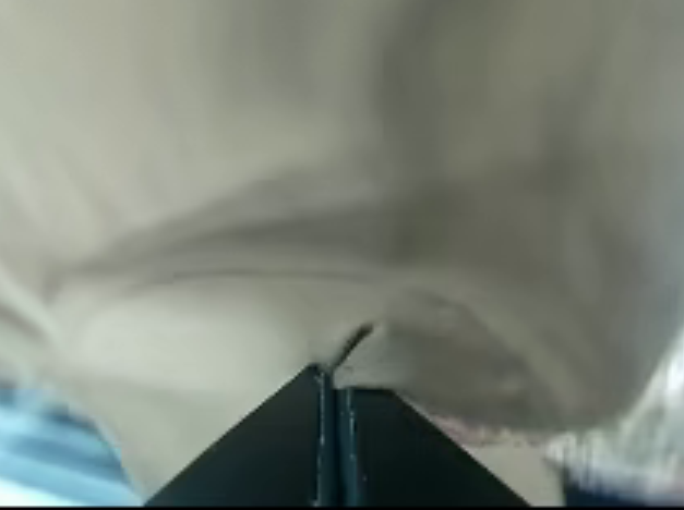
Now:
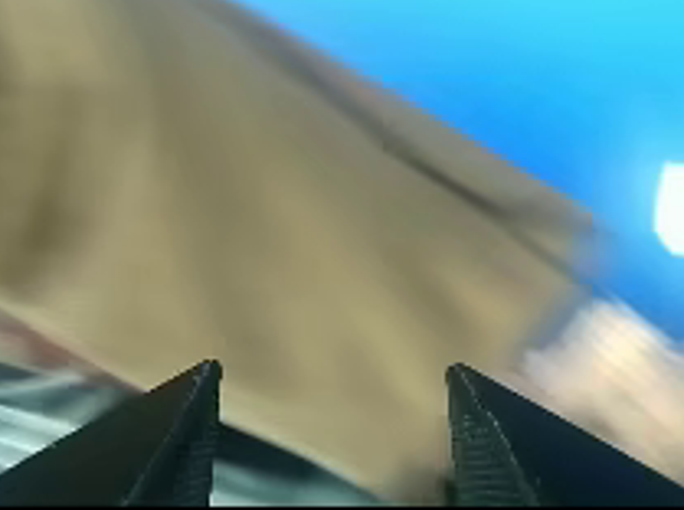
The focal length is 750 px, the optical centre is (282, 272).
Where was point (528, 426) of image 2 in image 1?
on the gripper
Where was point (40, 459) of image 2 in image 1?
on the gripper
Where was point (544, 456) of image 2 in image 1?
on the gripper
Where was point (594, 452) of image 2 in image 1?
on the gripper
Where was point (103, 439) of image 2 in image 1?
on the gripper
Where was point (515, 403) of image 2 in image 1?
on the gripper
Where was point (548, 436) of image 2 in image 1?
on the gripper
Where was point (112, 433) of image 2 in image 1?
on the gripper
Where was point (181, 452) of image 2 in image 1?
on the gripper
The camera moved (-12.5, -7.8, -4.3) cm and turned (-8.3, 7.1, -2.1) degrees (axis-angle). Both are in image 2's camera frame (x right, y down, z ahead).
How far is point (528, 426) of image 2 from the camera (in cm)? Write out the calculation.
Match in image 1: it moves with the camera, so can't triangulate
Estimated depth: about 13.0 cm
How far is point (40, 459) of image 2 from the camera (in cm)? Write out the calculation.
Match in image 1: it moves with the camera, so can't triangulate
Estimated depth: about 11.3 cm
